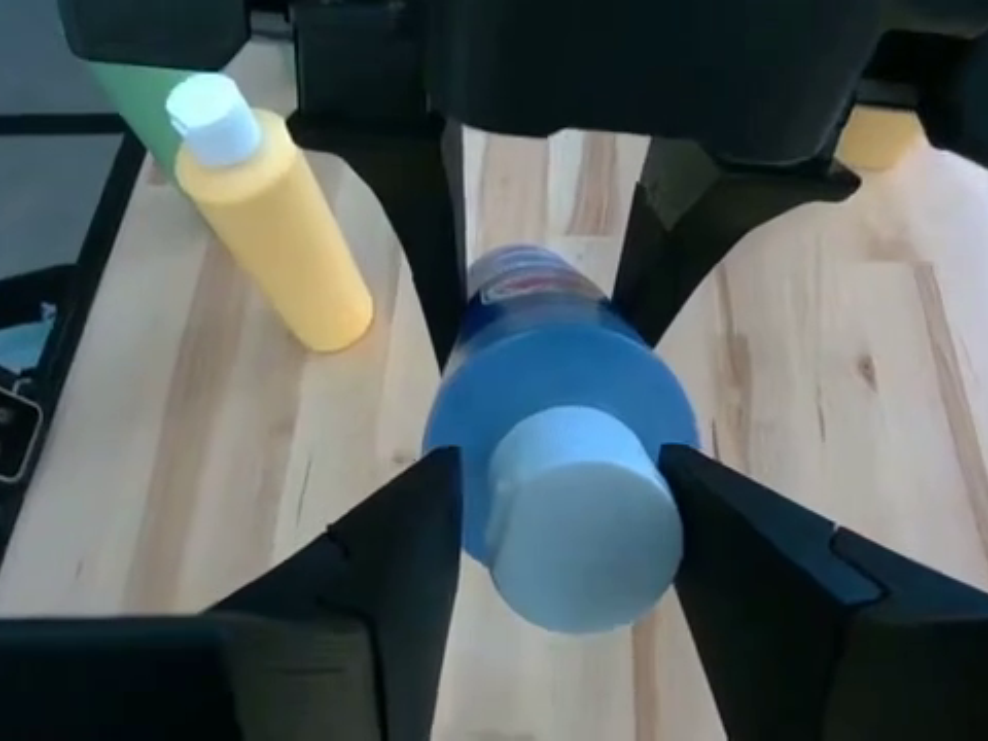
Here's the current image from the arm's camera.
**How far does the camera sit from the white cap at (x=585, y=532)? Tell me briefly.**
Maybe 9.2 cm.

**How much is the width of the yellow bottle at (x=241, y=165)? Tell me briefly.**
About 4.7 cm across.

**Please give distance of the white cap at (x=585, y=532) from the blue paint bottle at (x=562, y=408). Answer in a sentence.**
My estimate is 2.4 cm.

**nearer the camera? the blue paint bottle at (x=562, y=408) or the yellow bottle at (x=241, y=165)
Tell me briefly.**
Going with the blue paint bottle.

